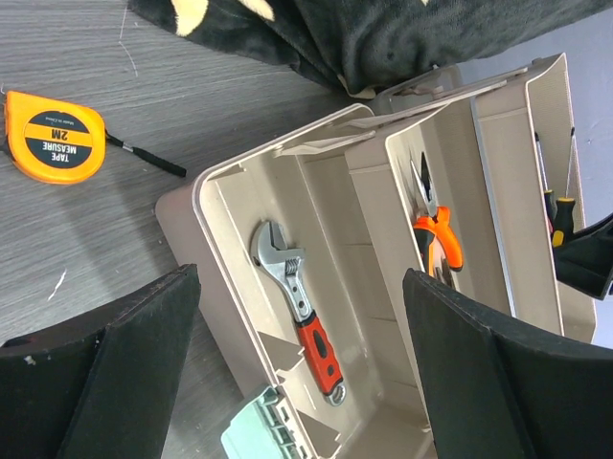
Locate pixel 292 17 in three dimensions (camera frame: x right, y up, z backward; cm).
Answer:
(-1.5, 22.8, -39.8)

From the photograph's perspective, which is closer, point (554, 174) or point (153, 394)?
point (153, 394)

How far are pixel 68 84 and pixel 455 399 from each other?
326mm

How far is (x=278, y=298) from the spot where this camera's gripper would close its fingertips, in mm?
276

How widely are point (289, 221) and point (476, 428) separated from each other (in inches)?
13.79

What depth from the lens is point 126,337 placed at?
89mm

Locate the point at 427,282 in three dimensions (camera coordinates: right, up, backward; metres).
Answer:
(0.040, -0.017, -0.125)

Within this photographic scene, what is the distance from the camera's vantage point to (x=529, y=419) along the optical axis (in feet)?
0.224

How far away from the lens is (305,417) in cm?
36.9

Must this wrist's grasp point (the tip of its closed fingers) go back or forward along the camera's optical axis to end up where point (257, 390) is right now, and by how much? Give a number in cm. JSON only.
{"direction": "forward", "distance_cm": 14.0}

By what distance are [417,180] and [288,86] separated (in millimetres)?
189

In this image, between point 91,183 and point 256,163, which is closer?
point 91,183

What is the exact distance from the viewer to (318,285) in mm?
457

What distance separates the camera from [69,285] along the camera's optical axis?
0.282 meters

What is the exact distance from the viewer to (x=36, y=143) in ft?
0.826

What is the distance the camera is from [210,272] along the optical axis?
268mm

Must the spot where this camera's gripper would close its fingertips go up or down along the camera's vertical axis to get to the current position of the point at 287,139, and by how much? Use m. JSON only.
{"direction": "up", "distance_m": 0.088}

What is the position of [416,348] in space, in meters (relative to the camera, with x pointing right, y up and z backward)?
(0.039, -0.042, -0.134)

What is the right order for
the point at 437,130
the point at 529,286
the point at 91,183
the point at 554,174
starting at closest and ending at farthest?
the point at 91,183 < the point at 529,286 < the point at 437,130 < the point at 554,174

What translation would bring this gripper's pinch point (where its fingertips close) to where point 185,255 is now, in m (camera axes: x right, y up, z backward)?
(-0.096, -0.003, -0.154)

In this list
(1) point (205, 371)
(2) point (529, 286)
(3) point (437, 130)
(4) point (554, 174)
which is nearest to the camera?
(1) point (205, 371)

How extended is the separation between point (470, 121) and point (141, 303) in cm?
37.6

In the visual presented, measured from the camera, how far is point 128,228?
0.312m

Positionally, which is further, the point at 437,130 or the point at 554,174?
the point at 554,174

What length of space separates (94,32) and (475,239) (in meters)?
0.437

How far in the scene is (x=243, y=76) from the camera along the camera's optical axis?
39.3cm

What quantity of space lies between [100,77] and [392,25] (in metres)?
0.282
